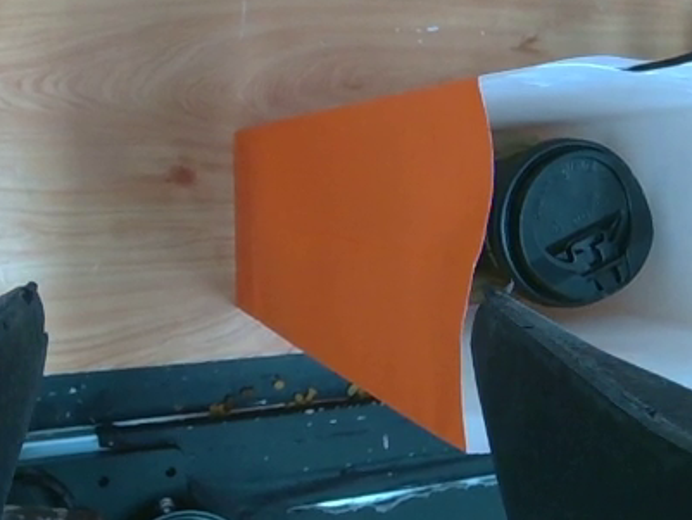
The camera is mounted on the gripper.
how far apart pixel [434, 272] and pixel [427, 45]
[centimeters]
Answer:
About 31.6 cm
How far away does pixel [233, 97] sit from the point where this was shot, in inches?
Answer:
About 17.9 in
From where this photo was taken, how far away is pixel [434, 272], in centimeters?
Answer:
About 22.6 cm
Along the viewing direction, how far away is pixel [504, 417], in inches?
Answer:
About 5.2 in
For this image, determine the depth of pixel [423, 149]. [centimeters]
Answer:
About 22.9 cm
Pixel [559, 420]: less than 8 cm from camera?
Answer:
No
